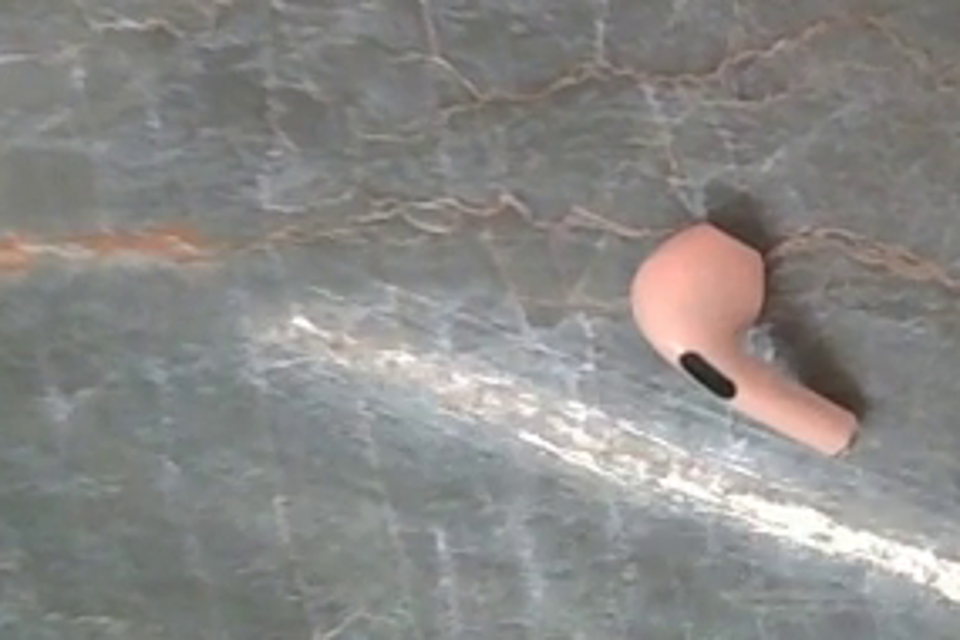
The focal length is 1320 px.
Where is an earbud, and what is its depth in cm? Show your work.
Pixel: (702, 288)
Edges: (655, 250), (848, 443)
Span in the image = √((848 − 655)² + (443 − 250)²) = 273 px
Actual span ≈ 3.3 cm
Depth = focal length × actual span ÷ span in the image = 1320 × 3.3 ÷ 273 = 16.0 cm
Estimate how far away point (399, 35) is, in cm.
17.2
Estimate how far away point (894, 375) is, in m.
0.16
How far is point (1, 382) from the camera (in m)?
0.21
